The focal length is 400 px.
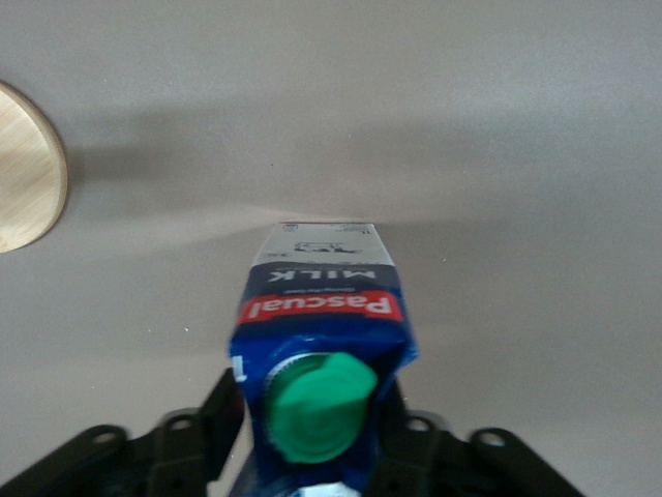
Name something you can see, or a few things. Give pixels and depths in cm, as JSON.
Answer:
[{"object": "milk", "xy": [320, 300], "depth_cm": 14.6}]

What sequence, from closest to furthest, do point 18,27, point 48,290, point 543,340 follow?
point 18,27 → point 48,290 → point 543,340

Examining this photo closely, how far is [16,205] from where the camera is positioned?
28.2 cm

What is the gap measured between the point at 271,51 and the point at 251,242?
13.6 centimetres

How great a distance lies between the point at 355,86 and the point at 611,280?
10.37 inches

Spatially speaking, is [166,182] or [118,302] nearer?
[166,182]

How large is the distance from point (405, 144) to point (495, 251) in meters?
0.113

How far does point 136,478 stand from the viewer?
10.4 cm

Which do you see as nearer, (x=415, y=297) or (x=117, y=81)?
(x=117, y=81)

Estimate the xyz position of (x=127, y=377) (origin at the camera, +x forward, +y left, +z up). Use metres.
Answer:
(0.333, 0.173, -0.104)

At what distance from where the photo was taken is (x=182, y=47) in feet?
0.883

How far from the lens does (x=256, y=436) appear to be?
0.128 meters

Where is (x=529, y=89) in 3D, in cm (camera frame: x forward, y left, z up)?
(28.8, -14.1, 11.8)

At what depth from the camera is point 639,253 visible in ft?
1.074

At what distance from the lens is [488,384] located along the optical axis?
13.91 inches

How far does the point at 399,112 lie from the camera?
0.944 feet

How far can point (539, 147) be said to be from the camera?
300 millimetres

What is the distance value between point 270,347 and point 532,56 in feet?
0.926
